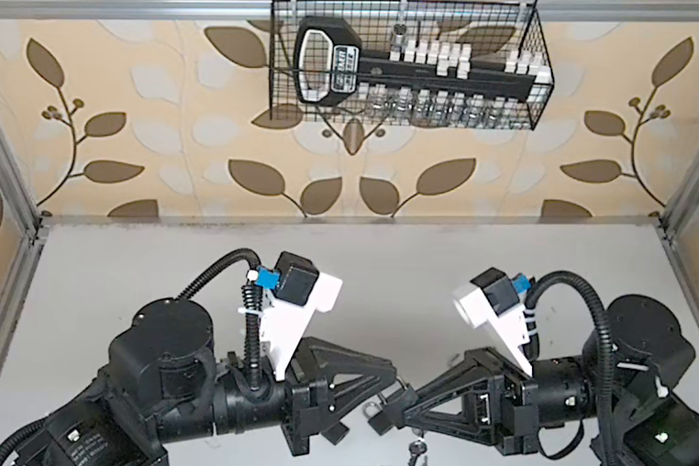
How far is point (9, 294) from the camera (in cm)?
119.2
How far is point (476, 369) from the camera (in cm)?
57.4
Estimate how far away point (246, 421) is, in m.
0.518
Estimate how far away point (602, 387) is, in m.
0.484
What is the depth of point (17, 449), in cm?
47.1
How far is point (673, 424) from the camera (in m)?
0.552
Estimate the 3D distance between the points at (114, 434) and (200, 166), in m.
0.753
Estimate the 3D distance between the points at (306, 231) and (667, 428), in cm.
77.6
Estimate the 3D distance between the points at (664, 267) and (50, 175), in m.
1.089
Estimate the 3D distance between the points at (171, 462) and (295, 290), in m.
0.153
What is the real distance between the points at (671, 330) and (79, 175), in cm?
99.2
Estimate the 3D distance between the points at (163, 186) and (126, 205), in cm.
8.8
